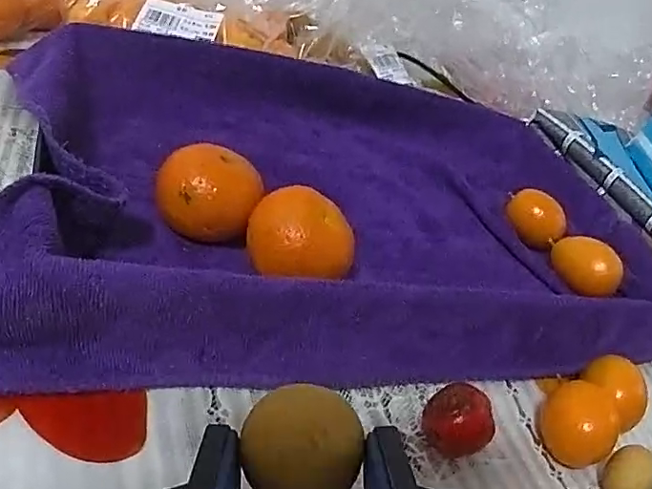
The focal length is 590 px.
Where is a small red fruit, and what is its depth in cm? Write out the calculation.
Location: (458, 419)
Opposite edges: (421, 433), (492, 409)
Apparent span = sqrt((492 - 421)^2 + (433 - 409)^2) = 75 px
Physical span: about 2.4 cm
Depth = focal length * physical span / apparent span = 590 * 2.4 / 75 = 18.9 cm
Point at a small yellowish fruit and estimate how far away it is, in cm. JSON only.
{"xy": [630, 476], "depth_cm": 18.6}
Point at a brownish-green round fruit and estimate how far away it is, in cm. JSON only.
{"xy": [301, 448], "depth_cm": 11.3}
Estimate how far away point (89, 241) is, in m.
0.187
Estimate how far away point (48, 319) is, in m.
0.146
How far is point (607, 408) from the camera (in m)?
0.194
